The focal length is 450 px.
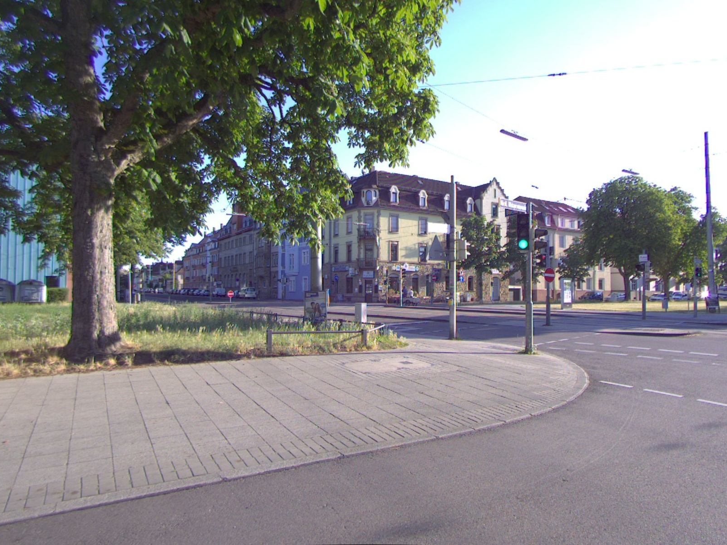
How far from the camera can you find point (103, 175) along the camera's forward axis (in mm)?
7274

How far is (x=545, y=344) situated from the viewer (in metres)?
11.8

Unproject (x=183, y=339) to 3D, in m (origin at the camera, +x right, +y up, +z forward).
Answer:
(-3.46, -1.24, 8.64)

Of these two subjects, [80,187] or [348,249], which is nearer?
[80,187]

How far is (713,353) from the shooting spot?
9.89m

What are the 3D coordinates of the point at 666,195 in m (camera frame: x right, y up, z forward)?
(38.98, 9.53, 57.00)

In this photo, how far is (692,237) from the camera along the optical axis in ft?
188

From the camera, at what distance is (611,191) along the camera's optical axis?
56.5 meters

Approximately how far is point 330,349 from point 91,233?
4448 mm

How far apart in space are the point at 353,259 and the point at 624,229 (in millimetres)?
36300

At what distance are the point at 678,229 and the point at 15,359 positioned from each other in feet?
245

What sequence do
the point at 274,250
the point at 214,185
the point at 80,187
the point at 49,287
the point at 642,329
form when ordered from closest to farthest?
the point at 80,187 < the point at 214,185 < the point at 642,329 < the point at 49,287 < the point at 274,250

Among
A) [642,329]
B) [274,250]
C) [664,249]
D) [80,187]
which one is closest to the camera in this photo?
[80,187]

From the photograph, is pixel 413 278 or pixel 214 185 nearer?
pixel 214 185

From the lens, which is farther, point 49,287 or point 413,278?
point 413,278

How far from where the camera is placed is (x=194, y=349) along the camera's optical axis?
7709 millimetres

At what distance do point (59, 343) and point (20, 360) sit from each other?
809 millimetres

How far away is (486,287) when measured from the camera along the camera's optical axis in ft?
211

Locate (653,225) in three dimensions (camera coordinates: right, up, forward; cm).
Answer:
(3501, 542, 5348)

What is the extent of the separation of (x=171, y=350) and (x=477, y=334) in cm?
985

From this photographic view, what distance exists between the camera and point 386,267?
5581cm

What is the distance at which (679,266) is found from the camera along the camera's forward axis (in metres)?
60.7

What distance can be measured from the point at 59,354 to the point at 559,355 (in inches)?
359
